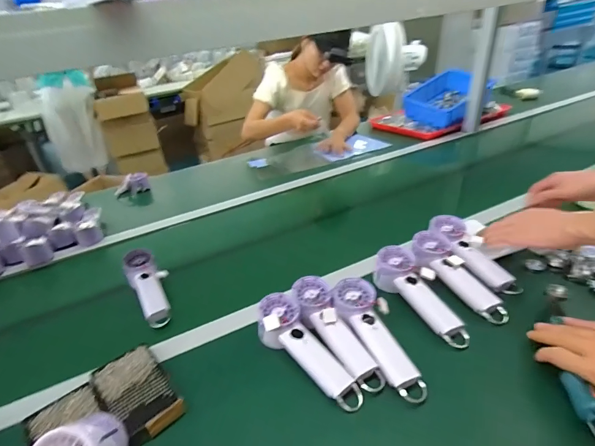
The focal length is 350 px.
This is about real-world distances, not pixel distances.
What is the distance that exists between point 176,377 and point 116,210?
2.356 feet

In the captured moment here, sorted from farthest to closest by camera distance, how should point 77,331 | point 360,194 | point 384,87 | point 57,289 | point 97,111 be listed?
point 97,111 > point 384,87 > point 360,194 > point 77,331 > point 57,289

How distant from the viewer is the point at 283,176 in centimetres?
137.0

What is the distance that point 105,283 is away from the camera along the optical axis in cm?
102.9

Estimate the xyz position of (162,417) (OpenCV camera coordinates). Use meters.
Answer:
(-0.177, 0.254, 0.441)

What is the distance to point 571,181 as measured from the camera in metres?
0.748

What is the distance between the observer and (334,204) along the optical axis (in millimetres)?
1251

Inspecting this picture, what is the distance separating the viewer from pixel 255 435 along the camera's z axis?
47.2cm

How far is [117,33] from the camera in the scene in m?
0.383

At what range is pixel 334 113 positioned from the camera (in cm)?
161.9

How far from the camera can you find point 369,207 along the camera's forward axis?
130.8 cm

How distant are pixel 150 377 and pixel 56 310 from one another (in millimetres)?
683

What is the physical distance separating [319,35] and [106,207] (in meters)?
0.977

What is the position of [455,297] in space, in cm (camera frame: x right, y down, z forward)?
(27.1, 12.9, 64.1)

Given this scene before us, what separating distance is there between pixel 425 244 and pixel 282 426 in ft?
1.363

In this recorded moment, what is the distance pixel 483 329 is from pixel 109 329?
3.565 ft

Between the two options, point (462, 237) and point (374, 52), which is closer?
point (462, 237)

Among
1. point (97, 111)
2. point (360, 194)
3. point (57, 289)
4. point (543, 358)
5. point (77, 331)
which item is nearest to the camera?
point (543, 358)

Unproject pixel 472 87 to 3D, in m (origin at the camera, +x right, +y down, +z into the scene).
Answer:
(0.641, -0.503, 1.372)

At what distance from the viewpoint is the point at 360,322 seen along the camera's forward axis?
0.549 metres

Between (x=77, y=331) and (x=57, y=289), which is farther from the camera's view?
(x=77, y=331)

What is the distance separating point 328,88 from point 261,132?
38.1 cm
